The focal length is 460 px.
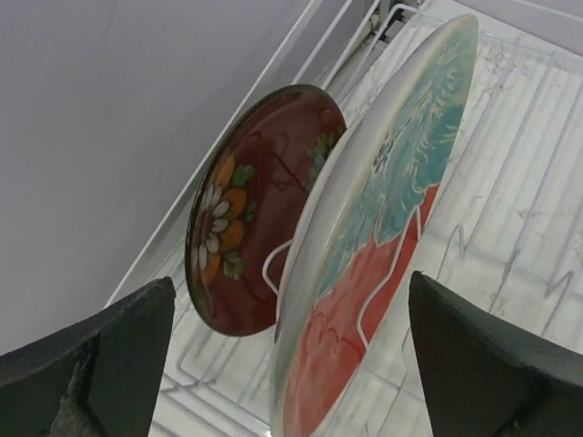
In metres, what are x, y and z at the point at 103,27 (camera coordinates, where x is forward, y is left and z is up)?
(0.239, 0.097, 0.098)

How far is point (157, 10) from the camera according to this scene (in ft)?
0.858

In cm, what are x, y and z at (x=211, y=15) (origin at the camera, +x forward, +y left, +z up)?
(29.9, 5.1, 13.0)

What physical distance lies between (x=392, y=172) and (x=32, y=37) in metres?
0.189

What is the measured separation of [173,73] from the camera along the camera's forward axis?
0.300 meters

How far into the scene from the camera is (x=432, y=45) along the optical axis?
0.166 meters

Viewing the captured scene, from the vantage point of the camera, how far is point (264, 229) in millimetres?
288

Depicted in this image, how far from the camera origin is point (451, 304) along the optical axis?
113 millimetres

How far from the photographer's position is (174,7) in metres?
0.271

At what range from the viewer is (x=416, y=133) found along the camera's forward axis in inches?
10.25

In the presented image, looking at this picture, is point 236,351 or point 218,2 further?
point 236,351

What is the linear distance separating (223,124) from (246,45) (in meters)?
0.064

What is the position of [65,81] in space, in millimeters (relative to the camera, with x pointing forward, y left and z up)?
(238, 116, 70)

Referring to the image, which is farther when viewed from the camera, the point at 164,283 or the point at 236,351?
the point at 236,351

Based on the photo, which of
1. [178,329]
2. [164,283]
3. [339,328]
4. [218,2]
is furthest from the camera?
[178,329]

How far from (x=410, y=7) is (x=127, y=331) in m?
0.434

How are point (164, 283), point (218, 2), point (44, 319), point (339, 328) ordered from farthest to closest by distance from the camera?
point (44, 319) > point (218, 2) > point (339, 328) > point (164, 283)

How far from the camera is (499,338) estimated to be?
0.297 ft

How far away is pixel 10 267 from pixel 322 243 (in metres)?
0.218

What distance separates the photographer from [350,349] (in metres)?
0.273

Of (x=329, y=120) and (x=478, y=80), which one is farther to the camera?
(x=478, y=80)

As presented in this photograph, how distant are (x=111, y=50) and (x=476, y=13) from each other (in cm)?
34.0

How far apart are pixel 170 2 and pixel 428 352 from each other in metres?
0.239
